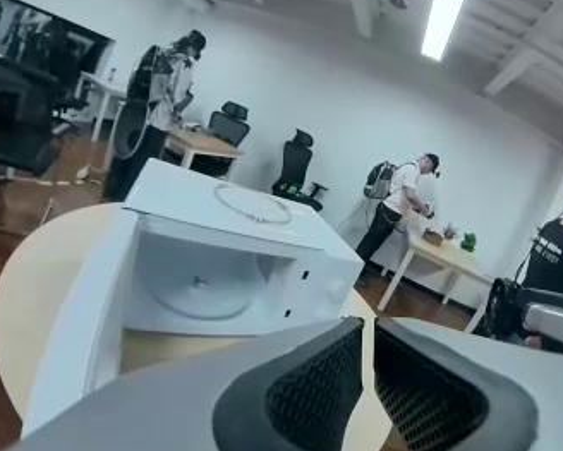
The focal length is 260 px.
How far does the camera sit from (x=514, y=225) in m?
2.341

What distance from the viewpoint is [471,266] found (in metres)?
1.988

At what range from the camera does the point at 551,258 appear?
620 millimetres

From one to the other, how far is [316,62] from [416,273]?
3.073 m

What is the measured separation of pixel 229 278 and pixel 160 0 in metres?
4.827

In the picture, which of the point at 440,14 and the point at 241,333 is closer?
the point at 241,333

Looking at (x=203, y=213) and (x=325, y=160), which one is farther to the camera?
(x=325, y=160)

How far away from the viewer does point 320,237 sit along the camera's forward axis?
57.4 centimetres

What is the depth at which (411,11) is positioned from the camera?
2005 mm

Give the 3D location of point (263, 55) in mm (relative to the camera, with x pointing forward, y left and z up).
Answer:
(3253, 373, 2322)

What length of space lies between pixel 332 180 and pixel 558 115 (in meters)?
3.116

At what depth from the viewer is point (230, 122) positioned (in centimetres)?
310.0

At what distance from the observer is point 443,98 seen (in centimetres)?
241.3

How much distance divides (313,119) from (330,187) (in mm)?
918

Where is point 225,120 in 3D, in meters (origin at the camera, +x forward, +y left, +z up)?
(3.097, 0.720, 1.242)

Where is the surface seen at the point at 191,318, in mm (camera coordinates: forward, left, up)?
(524, 182, -182)

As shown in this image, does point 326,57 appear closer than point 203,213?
No

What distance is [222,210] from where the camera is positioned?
500mm

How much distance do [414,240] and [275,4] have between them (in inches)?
145.69

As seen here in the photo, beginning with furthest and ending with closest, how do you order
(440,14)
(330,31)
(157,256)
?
(330,31)
(440,14)
(157,256)

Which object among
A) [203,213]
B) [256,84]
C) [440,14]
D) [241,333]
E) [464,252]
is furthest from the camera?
[256,84]

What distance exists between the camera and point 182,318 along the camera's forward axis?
516mm

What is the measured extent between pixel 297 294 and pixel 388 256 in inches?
113.28
